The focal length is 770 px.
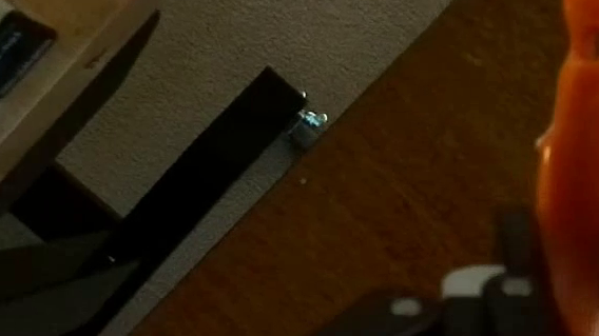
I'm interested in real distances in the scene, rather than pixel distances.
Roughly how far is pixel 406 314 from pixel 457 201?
0.226 metres

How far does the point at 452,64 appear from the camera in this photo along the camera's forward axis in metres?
0.337

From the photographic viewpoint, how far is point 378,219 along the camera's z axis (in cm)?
34.0

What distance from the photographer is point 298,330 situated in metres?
0.345

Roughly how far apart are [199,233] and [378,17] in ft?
1.270

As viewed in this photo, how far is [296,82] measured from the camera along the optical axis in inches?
42.67

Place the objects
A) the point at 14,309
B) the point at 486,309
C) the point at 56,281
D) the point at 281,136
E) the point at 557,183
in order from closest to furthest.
the point at 486,309
the point at 557,183
the point at 14,309
the point at 56,281
the point at 281,136

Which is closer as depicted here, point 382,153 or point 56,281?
point 382,153

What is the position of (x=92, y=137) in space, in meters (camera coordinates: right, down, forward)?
(-0.273, -0.041, 1.103)

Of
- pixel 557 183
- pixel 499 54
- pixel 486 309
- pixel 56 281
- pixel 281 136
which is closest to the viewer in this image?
pixel 486 309

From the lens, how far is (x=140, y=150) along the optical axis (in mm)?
1098

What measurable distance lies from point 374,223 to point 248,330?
72mm

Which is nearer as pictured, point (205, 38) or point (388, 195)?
point (388, 195)

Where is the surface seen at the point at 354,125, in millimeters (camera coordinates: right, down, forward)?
(25, -19, 341)

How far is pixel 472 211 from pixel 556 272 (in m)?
0.186

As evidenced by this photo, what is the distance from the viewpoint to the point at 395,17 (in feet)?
3.524

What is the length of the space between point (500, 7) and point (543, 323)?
0.250m

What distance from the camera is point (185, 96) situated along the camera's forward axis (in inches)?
43.08

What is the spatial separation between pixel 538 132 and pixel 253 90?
702mm

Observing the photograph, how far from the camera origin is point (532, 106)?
0.333m

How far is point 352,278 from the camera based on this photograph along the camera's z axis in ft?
1.122

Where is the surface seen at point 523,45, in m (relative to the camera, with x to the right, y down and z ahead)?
(0.099, -0.055, 0.334)
